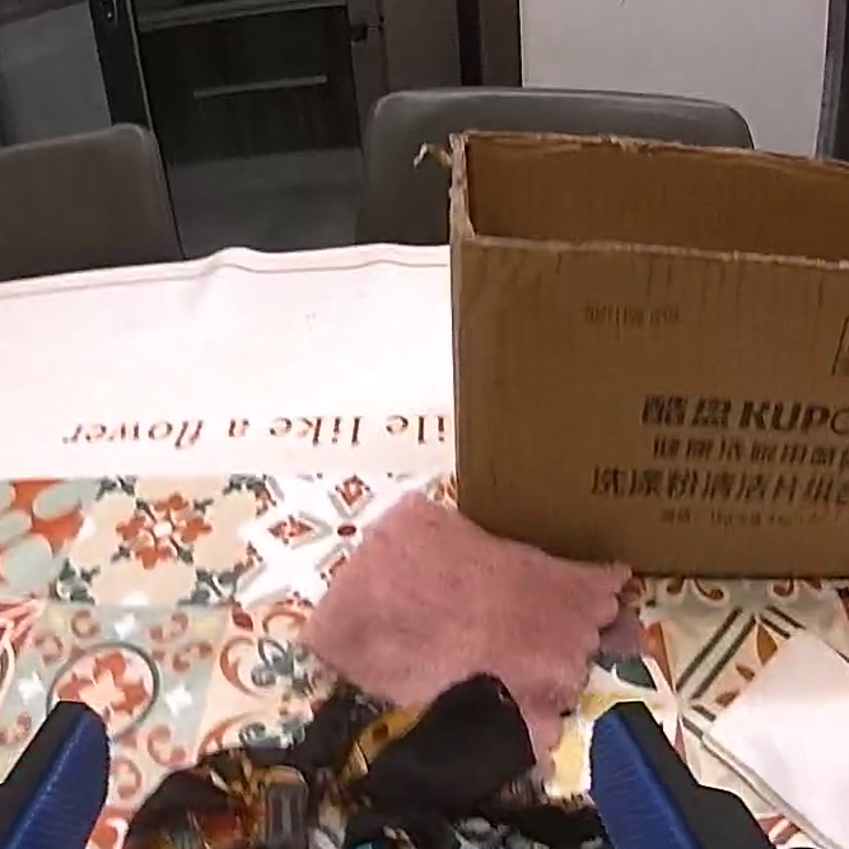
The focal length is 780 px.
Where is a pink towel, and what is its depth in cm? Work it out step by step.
Location: (432, 605)
Edge pixels: (333, 574), (589, 663)
Span in pixels = sqrt((589 - 333)**2 + (663 - 574)**2) = 271 px
Real span ~ 10.3 cm
Depth = focal length * real span / span in pixels = 780 * 10.3 / 271 = 29.6 cm
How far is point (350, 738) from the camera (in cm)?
24.0
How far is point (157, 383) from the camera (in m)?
0.49
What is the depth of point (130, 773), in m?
0.27
